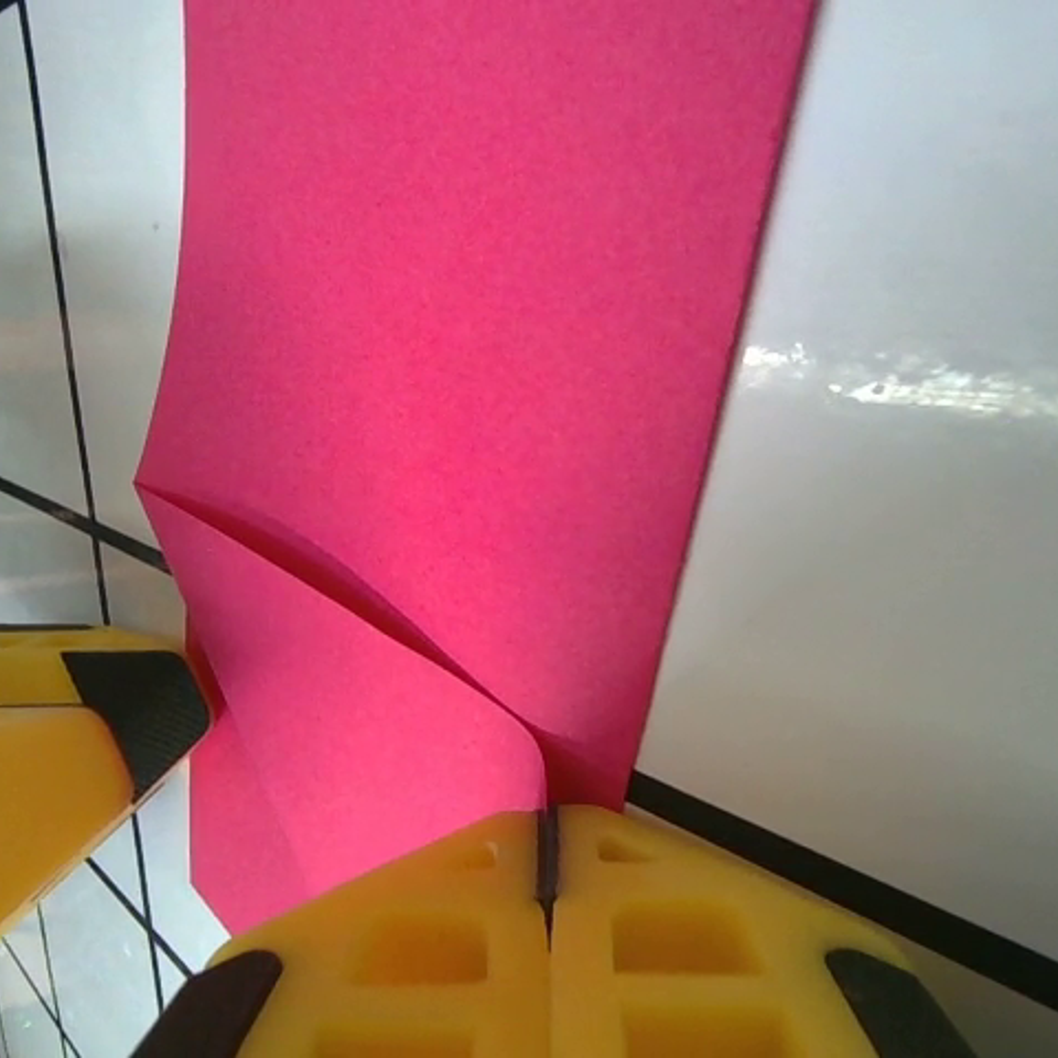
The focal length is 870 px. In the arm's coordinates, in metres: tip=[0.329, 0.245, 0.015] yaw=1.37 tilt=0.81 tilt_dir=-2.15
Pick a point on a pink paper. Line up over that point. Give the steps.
Pink paper: at (474, 219)
Where the gripper would land: (573, 845)
Gap right in the image: about -0.008 m
Gap up in the image: about 0.067 m
Image right, in the arm's axes = (cos(yaw), sin(yaw)) = (cos(1.37), sin(1.37)) = (0.199, 0.980)
Image up, in the arm's axes = (-sin(yaw), cos(yaw)) = (-0.980, 0.199)
Move = gap right * image right + gap up * image up = -0.008 * (0.199, 0.980) + 0.067 * (-0.980, 0.199) = (-0.067, 0.005) m
Goal = tip + move = (0.329, 0.245) + (-0.067, 0.005) = (0.262, 0.250) m
Length of the move = sqrt((-0.067)^2 + 0.005^2) = 0.067 m
Lined up already (within 0.02 m)? 0.067 >= 0.02, so no
